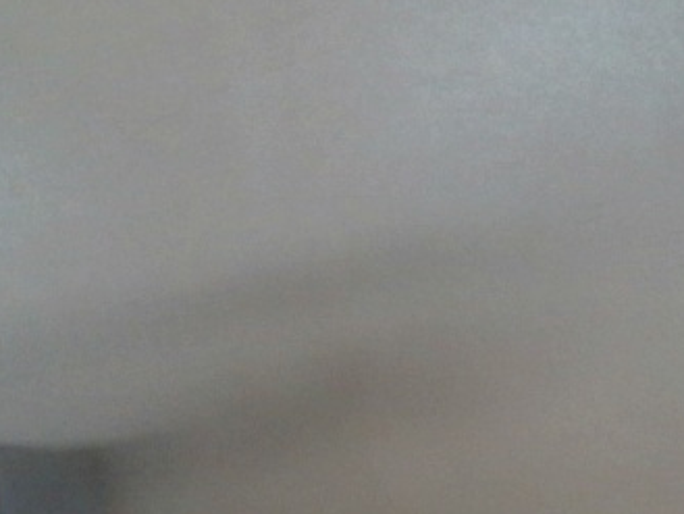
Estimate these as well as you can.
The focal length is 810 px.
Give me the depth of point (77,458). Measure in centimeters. About 66.4cm from the camera.
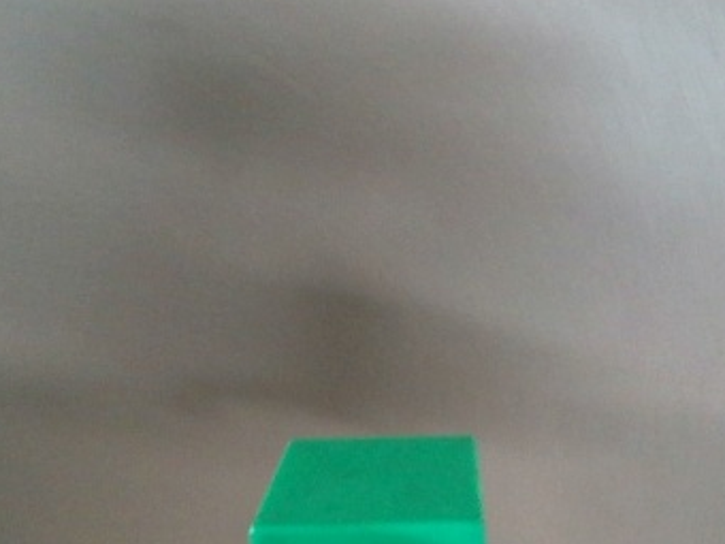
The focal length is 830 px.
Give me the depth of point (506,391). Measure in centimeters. About 23.9cm from the camera.
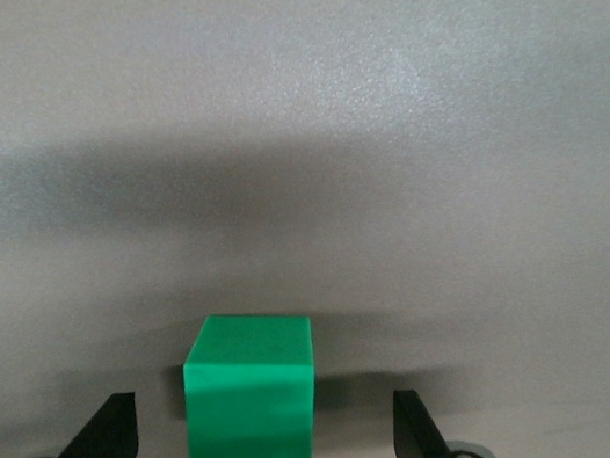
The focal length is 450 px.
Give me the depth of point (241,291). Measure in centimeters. About 14.7cm from the camera.
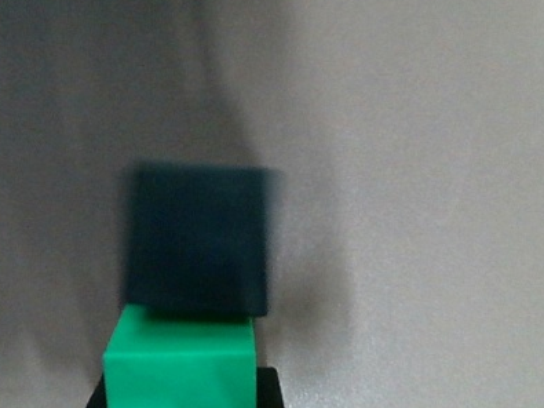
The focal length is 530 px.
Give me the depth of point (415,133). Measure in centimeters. About 16.2cm from the camera.
